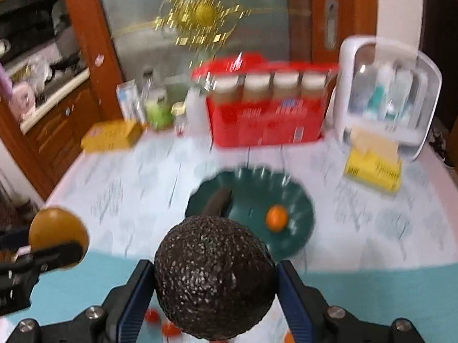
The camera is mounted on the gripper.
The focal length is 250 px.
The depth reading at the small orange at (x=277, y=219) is 0.42 metres.
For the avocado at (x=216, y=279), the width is 0.06 metres.
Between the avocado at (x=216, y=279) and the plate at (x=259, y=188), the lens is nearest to the avocado.
